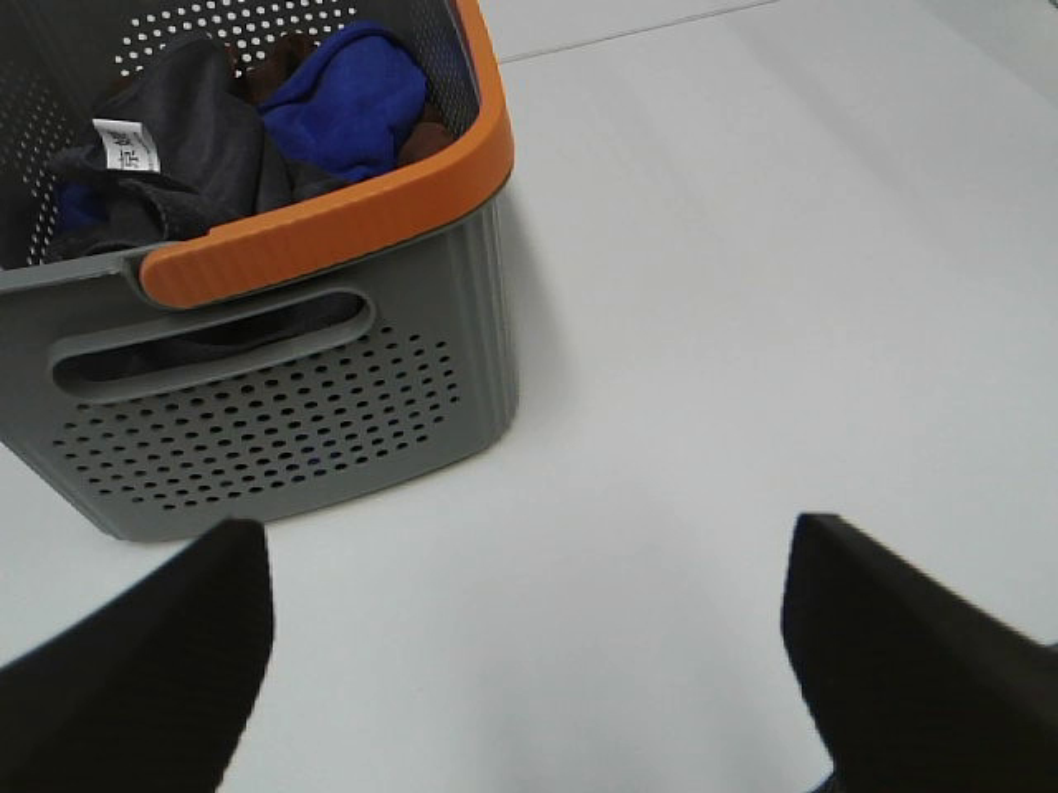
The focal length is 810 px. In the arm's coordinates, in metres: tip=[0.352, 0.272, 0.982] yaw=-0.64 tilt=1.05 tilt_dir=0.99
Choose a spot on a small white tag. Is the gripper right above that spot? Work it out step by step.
Small white tag: at (126, 149)
Going straight down, the gripper lands: below the picture
Error right in the picture ≈ -0.217 m
Error up in the picture ≈ 0.301 m
Picture right, in the arm's axes = (cos(yaw), sin(yaw)) = (cos(-0.64), sin(-0.64)) = (0.802, -0.597)
Picture up, in the arm's axes = (-sin(yaw), cos(yaw)) = (0.597, 0.802)
Move = error right × picture right + error up × picture up = -0.217 × (0.802, -0.597) + 0.301 × (0.597, 0.802) = (0.006, 0.371) m
Target = tip + move = (0.352, 0.272) + (0.006, 0.371) = (0.358, 0.643) m
Length of the move = √(0.006² + 0.371²) = 0.371 m
Lined up (within 0.02 m)? 0.371 ≥ 0.02, so no
